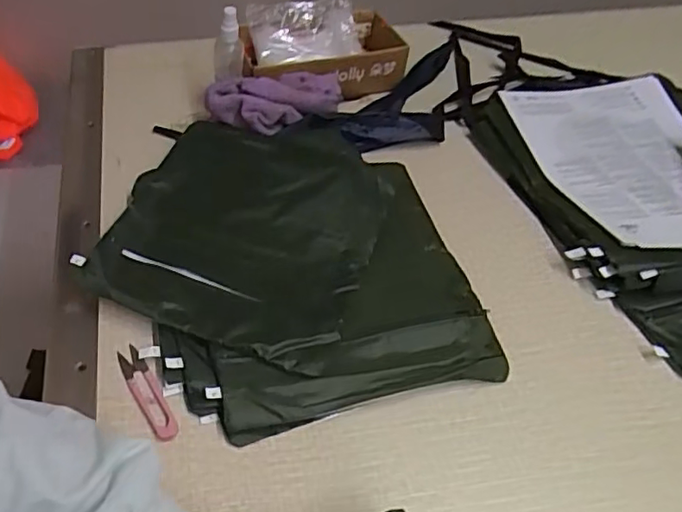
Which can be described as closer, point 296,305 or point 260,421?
point 260,421

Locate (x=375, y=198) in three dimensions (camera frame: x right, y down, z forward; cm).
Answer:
(3.5, -6.7, 69.2)

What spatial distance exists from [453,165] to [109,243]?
0.439m

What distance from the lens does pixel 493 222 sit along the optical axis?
0.724 metres

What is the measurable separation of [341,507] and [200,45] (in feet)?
2.376

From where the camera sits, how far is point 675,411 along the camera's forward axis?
1.947 ft

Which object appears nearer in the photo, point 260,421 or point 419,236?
point 260,421

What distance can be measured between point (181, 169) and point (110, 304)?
0.201m

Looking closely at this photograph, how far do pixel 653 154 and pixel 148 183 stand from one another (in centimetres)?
65.6

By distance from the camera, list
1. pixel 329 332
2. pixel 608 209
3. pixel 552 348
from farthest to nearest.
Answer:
pixel 608 209
pixel 552 348
pixel 329 332

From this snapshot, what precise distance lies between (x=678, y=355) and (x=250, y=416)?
1.366ft

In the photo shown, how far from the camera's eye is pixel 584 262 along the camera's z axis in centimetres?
67.9

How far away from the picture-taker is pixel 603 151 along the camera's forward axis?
83.9cm

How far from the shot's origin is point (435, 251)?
664 millimetres

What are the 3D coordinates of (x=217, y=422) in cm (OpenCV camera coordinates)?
(-11.0, 14.5, 50.6)

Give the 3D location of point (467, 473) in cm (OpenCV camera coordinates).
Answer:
(10.0, 18.1, 52.0)

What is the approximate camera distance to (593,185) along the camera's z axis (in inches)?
30.62

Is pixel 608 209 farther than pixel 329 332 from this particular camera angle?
Yes

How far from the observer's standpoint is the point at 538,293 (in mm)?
675

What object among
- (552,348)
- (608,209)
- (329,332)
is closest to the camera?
(329,332)

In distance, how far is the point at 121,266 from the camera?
58.4 cm

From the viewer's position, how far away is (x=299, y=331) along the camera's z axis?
54.9 cm

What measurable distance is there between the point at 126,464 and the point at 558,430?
0.386 m
